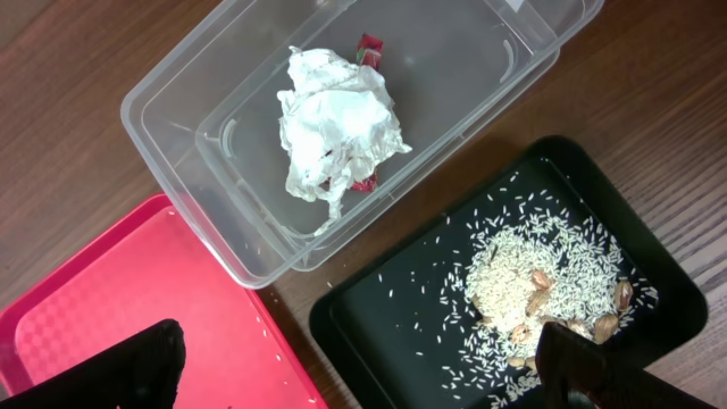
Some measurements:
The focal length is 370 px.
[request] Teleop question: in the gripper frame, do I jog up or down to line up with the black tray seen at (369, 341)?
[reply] down
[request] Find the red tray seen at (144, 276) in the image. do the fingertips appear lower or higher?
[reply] lower
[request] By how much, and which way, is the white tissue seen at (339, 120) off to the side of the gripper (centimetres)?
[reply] left 2.0
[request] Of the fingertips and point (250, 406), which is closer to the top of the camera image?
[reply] the fingertips
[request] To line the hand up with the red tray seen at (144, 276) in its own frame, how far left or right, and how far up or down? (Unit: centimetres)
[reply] left 22.9, down 16.0
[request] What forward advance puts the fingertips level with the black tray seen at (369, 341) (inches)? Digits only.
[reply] 7.6
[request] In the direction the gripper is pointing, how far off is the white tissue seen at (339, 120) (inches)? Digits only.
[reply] 9.5
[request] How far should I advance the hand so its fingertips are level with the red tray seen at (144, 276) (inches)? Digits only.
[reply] 9.7
